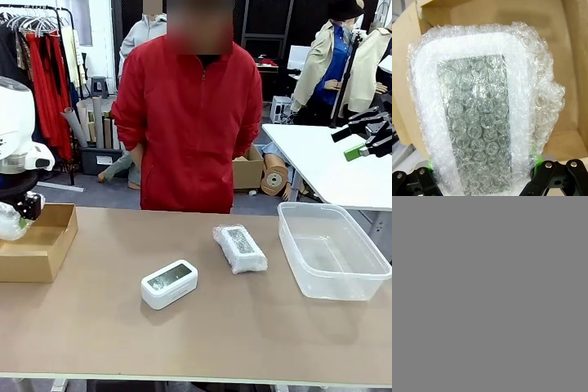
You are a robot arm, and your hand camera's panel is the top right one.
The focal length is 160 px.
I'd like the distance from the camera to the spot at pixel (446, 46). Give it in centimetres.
8.5 cm
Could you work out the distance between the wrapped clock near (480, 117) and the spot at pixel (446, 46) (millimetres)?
46 mm
